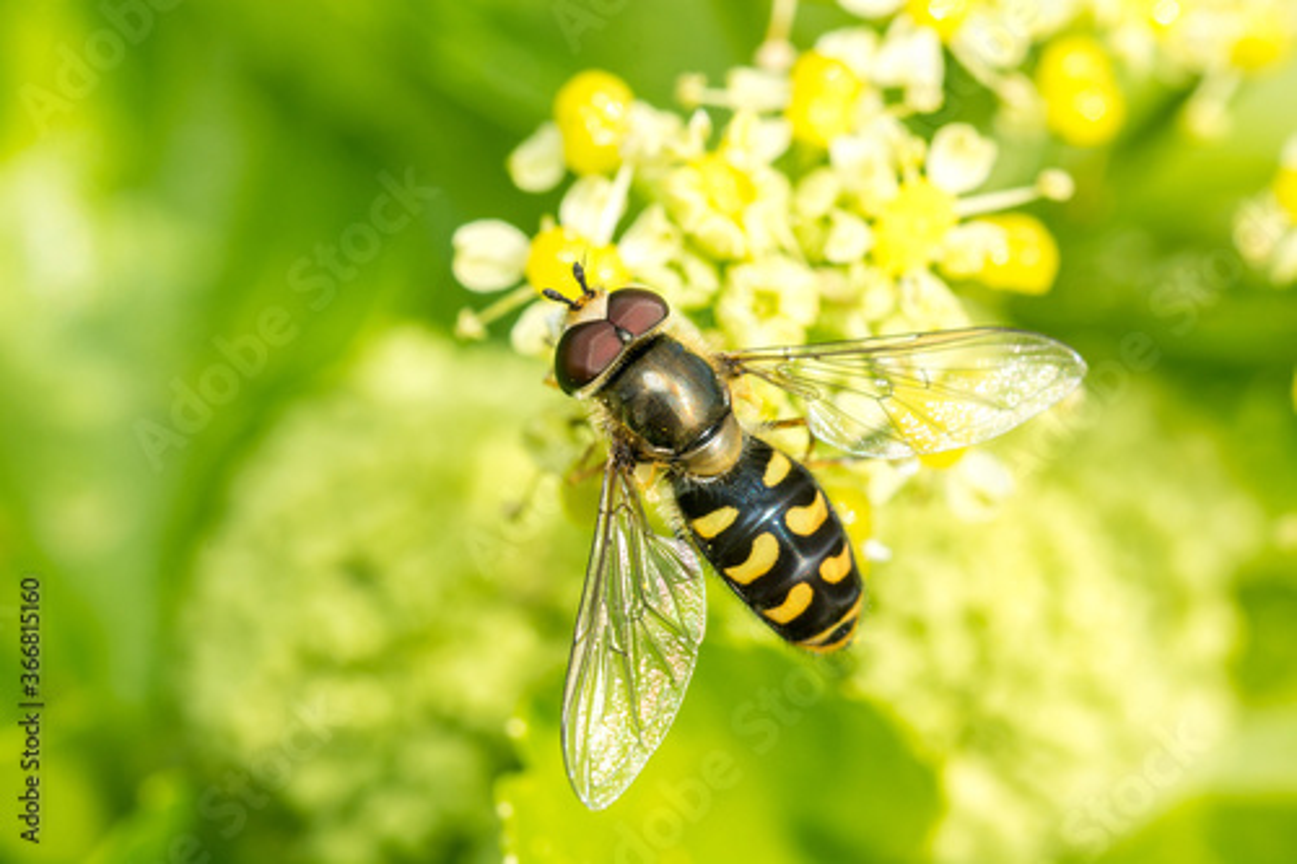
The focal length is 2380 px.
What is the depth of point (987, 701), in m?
0.070
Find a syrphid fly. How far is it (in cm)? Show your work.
Position in the image: (743, 494)
Edge pixels: (566, 681), (992, 328)
Size in the image = √((992 - 566)² + (681 - 328)²) = 553 px
Actual size ≈ 1.4 cm
Distance = focal length × actual size / size in the image = 2380 × 1.4 / 553 = 6.0 cm
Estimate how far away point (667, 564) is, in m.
0.062
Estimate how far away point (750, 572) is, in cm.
6.1
